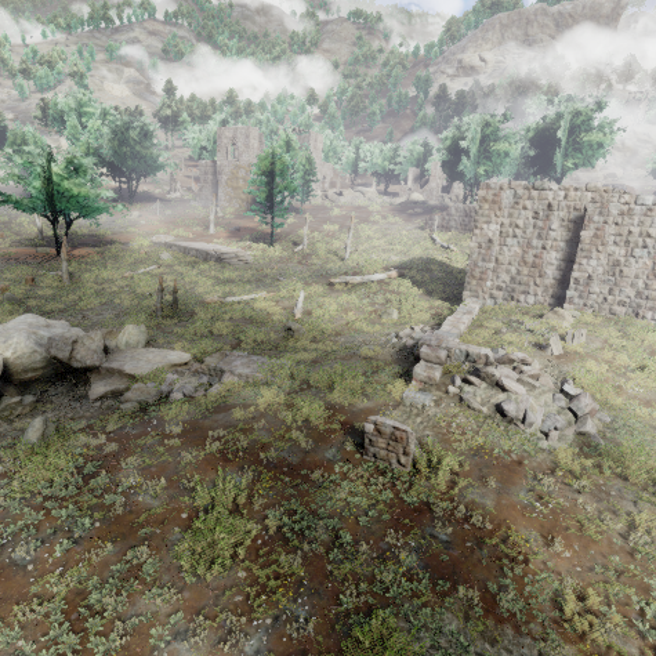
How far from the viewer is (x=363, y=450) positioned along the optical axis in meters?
11.8

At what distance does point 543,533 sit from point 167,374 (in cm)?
1317

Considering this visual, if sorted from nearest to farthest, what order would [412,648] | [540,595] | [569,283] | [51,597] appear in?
[412,648] → [51,597] → [540,595] → [569,283]

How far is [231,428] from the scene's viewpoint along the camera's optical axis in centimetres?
1260

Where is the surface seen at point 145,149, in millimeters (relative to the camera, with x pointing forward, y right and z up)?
(69170, -28202, 27387)

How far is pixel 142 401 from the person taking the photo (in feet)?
48.8

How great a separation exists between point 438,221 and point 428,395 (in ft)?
116

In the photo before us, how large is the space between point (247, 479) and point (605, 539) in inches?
335

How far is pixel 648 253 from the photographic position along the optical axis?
68.6 feet

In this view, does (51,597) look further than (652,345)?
No

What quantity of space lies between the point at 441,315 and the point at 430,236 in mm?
21480

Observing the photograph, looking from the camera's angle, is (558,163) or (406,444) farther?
(558,163)

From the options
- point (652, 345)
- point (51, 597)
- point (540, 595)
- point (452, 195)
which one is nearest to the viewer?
point (51, 597)

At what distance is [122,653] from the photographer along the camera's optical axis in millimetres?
7272

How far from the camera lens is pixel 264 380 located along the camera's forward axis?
15.9m

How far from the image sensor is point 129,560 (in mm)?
8795

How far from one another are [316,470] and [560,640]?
19.9 feet

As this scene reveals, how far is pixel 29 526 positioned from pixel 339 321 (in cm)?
1660

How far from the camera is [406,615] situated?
8.10m

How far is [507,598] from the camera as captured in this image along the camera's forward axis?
8471mm

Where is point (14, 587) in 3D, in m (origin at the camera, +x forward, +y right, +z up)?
(8.03, -5.82, -4.83)

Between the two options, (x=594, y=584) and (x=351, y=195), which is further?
(x=351, y=195)

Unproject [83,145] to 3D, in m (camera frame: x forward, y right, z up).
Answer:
(73.60, -40.22, 29.82)
